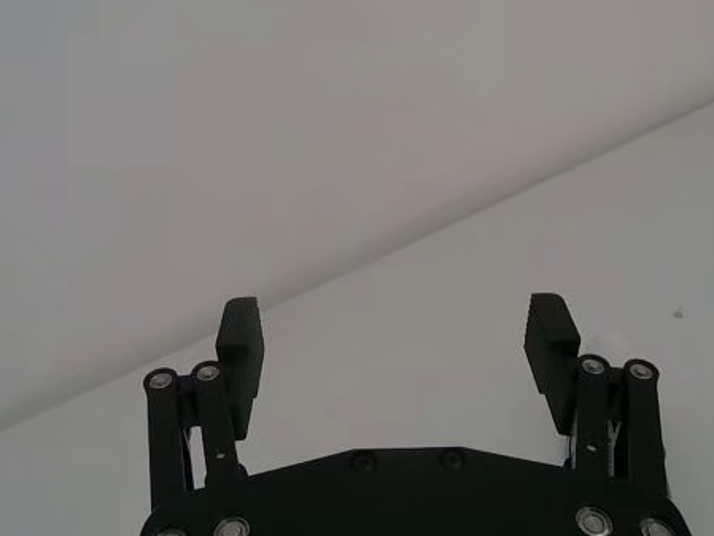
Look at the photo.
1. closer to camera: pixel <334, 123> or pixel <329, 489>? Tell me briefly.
Pixel <329, 489> sits closer.
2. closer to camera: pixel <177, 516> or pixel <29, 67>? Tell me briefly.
Pixel <177, 516> sits closer.
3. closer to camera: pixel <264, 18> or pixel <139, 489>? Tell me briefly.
Pixel <139, 489> sits closer.
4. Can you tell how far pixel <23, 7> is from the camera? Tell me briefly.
The depth is 282 millimeters.
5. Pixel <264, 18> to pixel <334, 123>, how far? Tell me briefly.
73 millimeters
